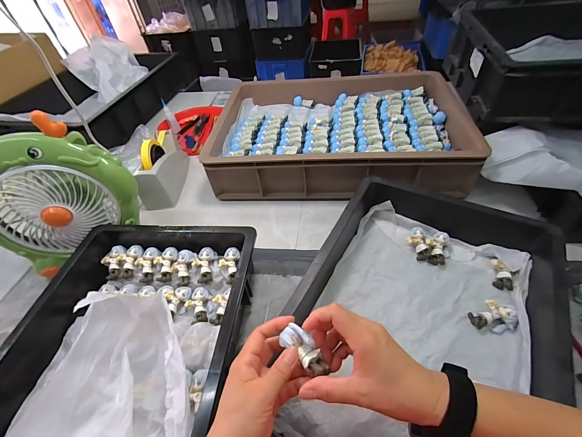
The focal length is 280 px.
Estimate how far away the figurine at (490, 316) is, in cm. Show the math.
Edges: (467, 312), (518, 323)
Physical size ≈ 7.4 cm
Size in pixels = √((518 - 467)² + (323 - 312)²) = 52 px
Depth = focal length · physical size / size in pixels = 280 · 7.4 / 52 = 39.8 cm
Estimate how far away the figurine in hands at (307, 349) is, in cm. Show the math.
Edges: (284, 328), (329, 373)
Physical size ≈ 6.6 cm
Size in pixels = √((329 - 284)² + (373 - 328)²) = 64 px
Depth = focal length · physical size / size in pixels = 280 · 6.6 / 64 = 28.9 cm
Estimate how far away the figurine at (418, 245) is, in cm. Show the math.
Edges: (412, 229), (428, 258)
Physical size ≈ 5.9 cm
Size in pixels = √((428 - 412)² + (258 - 229)²) = 33 px
Depth = focal length · physical size / size in pixels = 280 · 5.9 / 33 = 50.1 cm
